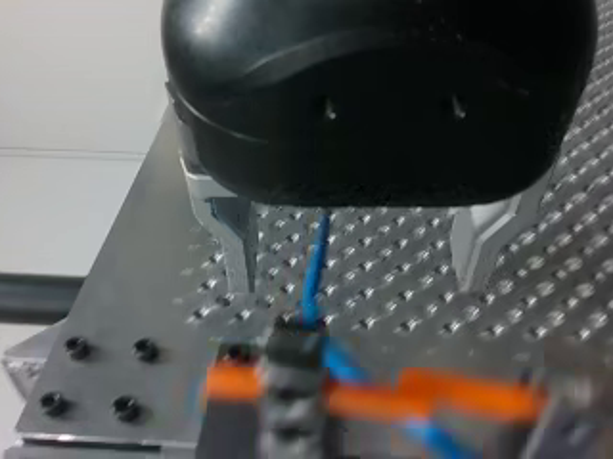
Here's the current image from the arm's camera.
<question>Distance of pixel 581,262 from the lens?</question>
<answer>31.1 cm</answer>
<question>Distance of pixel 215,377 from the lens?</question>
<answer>24.6 cm</answer>
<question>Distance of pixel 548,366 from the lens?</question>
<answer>25.9 cm</answer>
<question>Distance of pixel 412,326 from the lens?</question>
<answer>27.8 cm</answer>
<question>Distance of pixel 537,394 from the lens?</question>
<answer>24.7 cm</answer>
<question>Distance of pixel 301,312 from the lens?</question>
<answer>28.2 cm</answer>
